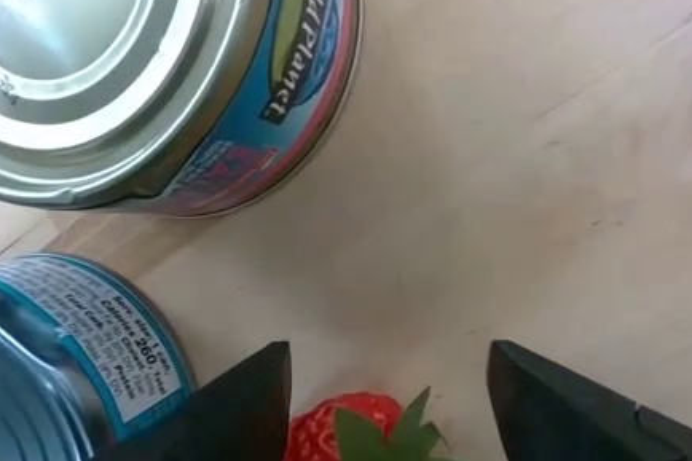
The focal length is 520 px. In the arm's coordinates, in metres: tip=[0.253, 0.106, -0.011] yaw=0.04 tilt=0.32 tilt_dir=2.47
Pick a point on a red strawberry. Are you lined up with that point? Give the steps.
Red strawberry: pixel (351, 455)
Going straight down, the gripper lands at: (398, 352)
Error right in the image ≈ -0.007 m
Error up in the image ≈ -0.017 m
Image right, in the arm's axes = (cos(yaw), sin(yaw)) = (cos(0.04), sin(0.04)) = (0.999, 0.040)
Image up, in the arm's axes = (-sin(yaw), cos(yaw)) = (-0.040, 0.999)
Move = error right × image right + error up × image up = -0.007 × (0.999, 0.040) + (-0.017) × (-0.040, 0.999) = (-0.006, -0.017) m
Target = tip + move = (0.253, 0.106) + (-0.006, -0.017) = (0.247, 0.089) m
Distance to move = √((-0.006)² + (-0.017)²) = 0.018 m
Lined up (within 0.02 m)? 0.018 < 0.02, so yes
